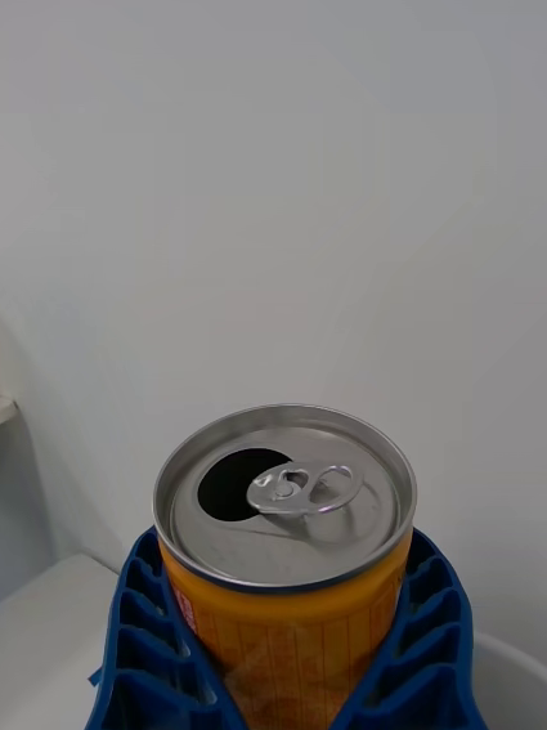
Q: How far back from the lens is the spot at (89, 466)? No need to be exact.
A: 603 mm
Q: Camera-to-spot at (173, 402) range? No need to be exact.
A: 413 mm
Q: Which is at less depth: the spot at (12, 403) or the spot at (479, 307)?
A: the spot at (479, 307)
